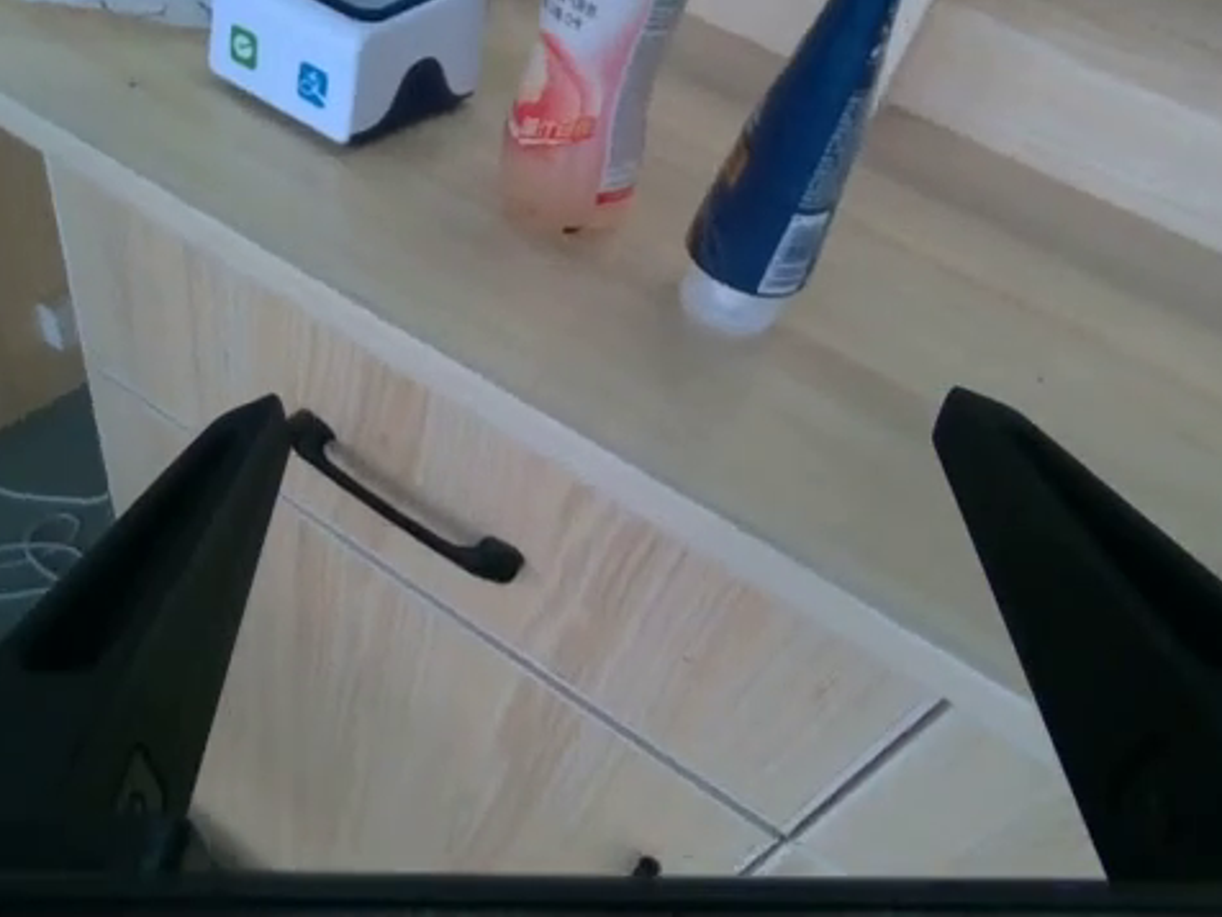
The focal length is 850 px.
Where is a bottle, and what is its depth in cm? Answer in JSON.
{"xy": [586, 109], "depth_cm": 37.1}
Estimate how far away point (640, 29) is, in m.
0.347
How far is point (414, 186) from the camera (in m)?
0.431
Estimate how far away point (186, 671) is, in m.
0.085
